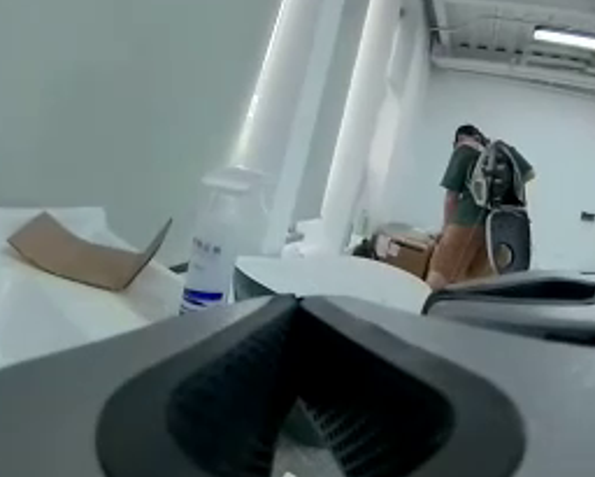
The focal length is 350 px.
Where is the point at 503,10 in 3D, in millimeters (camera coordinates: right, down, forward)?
(2229, -2255, 2811)

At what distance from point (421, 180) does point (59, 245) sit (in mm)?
4185

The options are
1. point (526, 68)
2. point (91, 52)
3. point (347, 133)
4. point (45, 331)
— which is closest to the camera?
point (45, 331)

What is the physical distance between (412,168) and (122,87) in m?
3.874

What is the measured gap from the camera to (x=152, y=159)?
1071mm

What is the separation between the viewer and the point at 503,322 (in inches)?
5.54

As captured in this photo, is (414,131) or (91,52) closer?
(91,52)

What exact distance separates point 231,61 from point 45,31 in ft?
2.401

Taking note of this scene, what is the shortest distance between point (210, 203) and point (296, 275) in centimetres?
83.4

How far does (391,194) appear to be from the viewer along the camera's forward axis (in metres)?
3.544

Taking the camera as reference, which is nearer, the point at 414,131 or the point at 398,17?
the point at 398,17

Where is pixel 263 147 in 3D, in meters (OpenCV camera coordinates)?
(-0.147, -0.385, 1.466)

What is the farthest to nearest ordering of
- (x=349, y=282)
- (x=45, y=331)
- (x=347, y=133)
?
(x=347, y=133)
(x=349, y=282)
(x=45, y=331)

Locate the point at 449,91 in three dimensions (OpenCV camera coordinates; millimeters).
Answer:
(1953, -1758, 3911)

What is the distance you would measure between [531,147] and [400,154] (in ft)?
5.833

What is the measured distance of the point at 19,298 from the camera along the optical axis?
0.461 meters

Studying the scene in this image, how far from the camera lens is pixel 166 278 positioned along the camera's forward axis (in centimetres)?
60.3

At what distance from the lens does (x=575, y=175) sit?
355.3 centimetres

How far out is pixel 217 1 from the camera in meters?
1.006

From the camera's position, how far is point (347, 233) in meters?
2.728

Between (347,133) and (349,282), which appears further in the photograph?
(347,133)

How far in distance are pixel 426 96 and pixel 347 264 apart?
323.8cm

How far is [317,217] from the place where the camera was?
8.515 feet
